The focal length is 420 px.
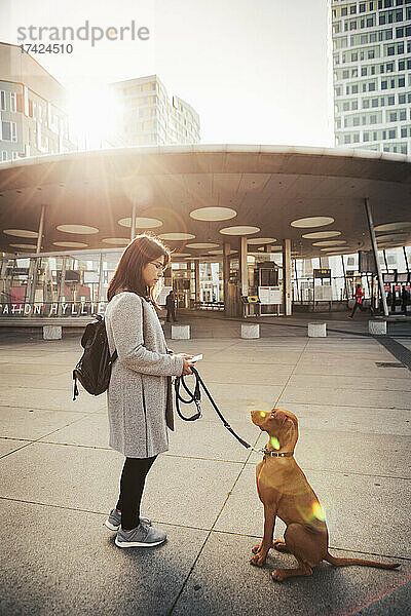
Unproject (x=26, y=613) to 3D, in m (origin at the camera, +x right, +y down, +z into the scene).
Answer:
(-0.85, 1.45, 1.99)

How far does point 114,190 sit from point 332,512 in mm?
16794

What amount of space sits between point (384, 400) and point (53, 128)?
65.1m

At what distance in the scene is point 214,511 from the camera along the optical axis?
2.88 meters

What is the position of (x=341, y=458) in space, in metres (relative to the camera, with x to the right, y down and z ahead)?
(1.23, 1.36, 3.81)

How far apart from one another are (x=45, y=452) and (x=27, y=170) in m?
13.4

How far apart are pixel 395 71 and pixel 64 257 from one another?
8625 centimetres

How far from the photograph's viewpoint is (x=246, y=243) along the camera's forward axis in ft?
103

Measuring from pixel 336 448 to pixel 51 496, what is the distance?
8.46 feet

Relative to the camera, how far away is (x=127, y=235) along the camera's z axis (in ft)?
100

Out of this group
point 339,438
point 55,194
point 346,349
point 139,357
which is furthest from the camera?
point 55,194

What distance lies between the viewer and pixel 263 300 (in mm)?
30906

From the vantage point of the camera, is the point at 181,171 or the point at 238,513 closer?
the point at 238,513

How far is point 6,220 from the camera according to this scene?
23.6m

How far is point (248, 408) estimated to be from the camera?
554 cm

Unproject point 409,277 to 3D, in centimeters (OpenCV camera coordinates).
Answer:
(1580, -235, 3259)

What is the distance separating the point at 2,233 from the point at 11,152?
27860 mm

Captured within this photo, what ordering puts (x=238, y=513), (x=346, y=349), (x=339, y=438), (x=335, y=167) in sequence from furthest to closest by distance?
(x=335, y=167) > (x=346, y=349) > (x=339, y=438) > (x=238, y=513)

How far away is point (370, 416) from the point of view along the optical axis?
16.7 feet

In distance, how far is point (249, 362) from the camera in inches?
370

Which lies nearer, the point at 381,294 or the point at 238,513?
the point at 238,513

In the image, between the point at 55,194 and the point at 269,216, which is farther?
the point at 269,216

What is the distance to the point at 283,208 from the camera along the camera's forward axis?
21281mm
